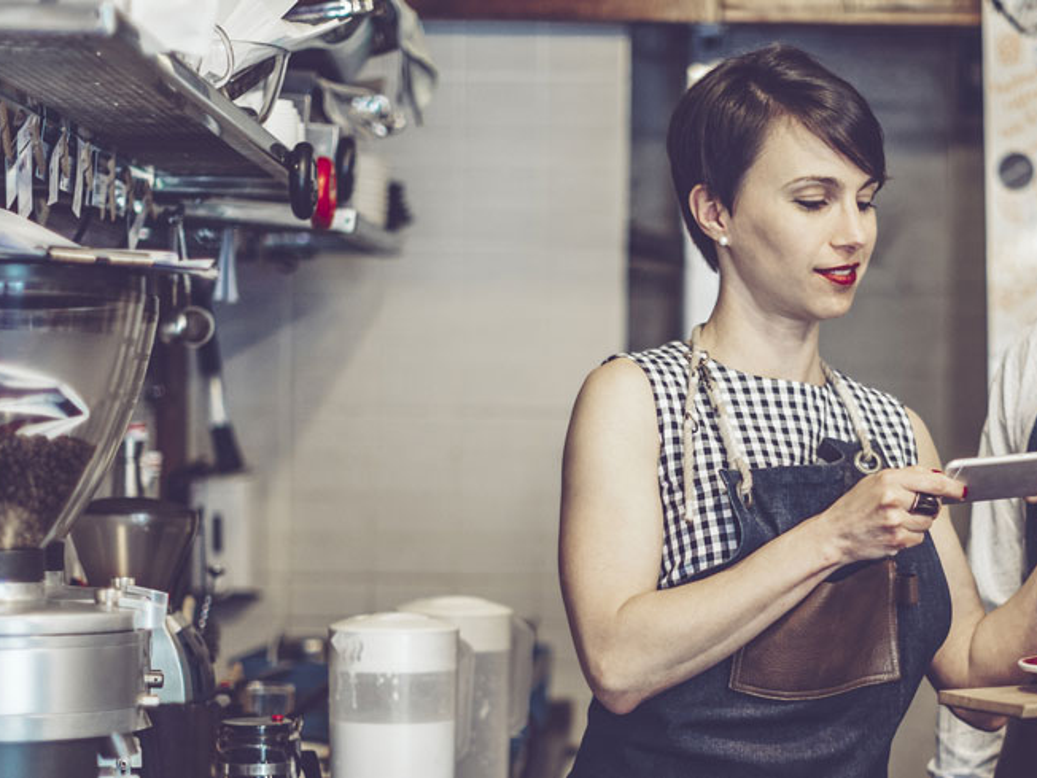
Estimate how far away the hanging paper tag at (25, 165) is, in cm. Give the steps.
Edge pixels: (24, 113), (22, 216)
True span ≈ 11.3 cm
Span in pixels = √((24 - 22)² + (216 - 113)²) = 103 px
Focal length ≈ 1570 px
Depth = focal length · true span / span in pixels = 1570 · 11.3 / 103 = 172.2 cm
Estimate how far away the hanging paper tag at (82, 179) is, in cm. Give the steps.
Edge pixels: (85, 140), (79, 216)
True span ≈ 9.0 cm
Span in pixels = √((85 - 79)² + (216 - 140)²) = 76 px
Depth = focal length · true span / span in pixels = 1570 · 9.0 / 76 = 185.9 cm
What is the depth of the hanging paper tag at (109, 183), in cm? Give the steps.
Edge pixels: (111, 154), (112, 220)
True span ≈ 8.6 cm
Span in pixels = √((112 - 111)² + (220 - 154)²) = 66 px
Depth = focal length · true span / span in pixels = 1570 · 8.6 / 66 = 204.6 cm
